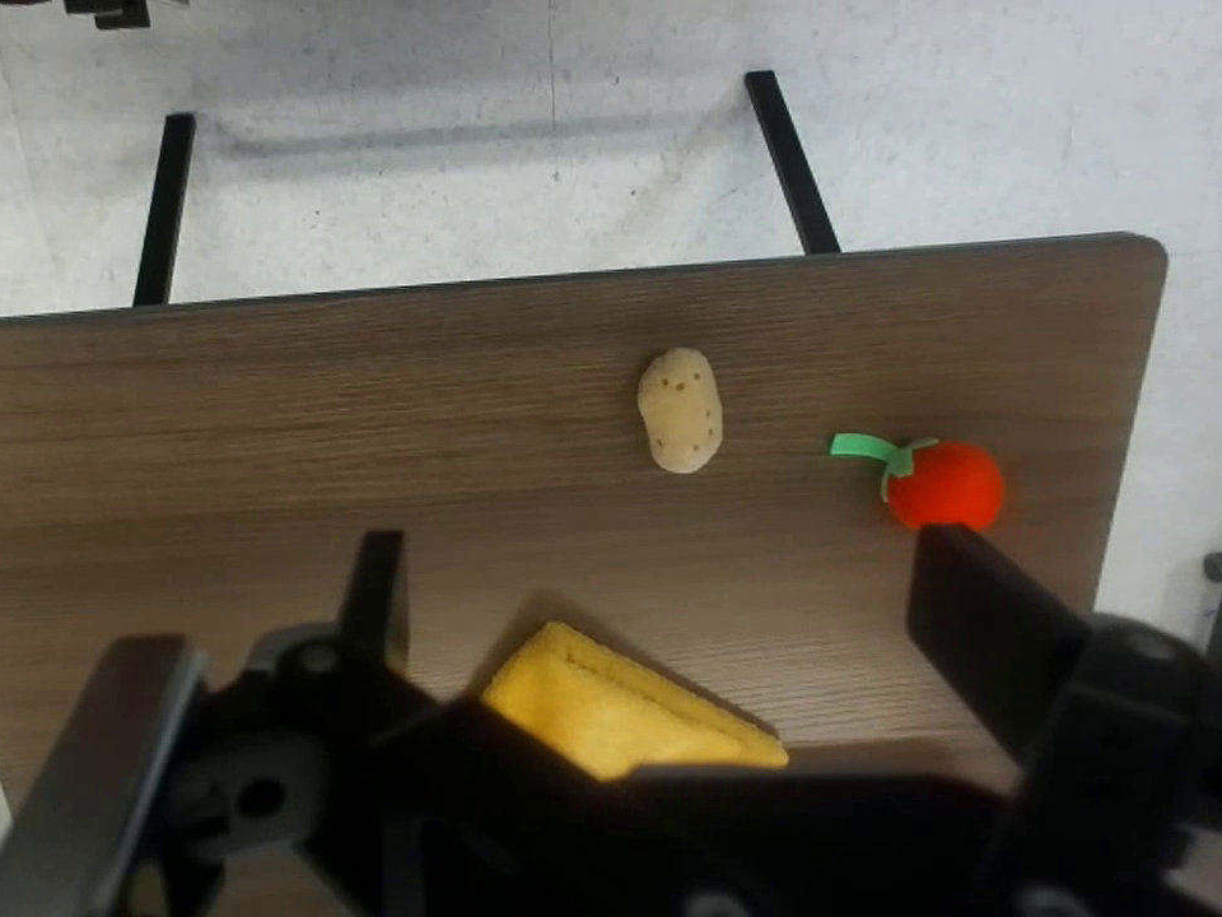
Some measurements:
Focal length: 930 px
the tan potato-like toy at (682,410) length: 59 mm
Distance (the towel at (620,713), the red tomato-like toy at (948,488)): 207 mm
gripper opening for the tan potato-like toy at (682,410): 38 mm
